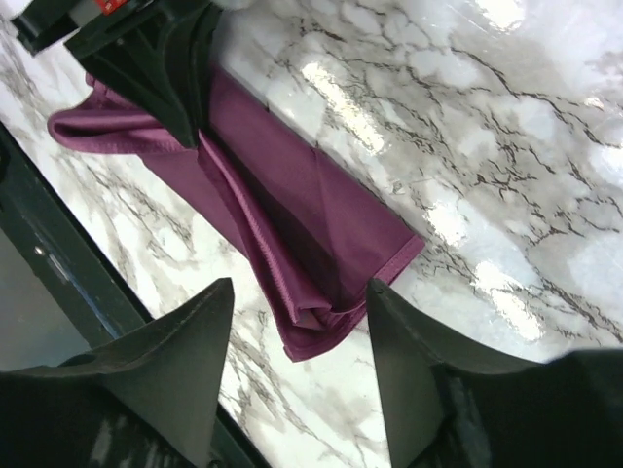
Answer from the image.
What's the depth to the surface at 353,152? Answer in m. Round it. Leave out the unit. 0.22
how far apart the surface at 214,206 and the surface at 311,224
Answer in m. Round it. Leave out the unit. 0.08
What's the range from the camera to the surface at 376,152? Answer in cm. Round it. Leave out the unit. 21
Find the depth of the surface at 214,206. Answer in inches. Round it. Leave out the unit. 11
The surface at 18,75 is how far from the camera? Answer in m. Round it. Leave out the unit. 0.34
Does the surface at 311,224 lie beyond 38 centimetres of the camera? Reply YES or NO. NO
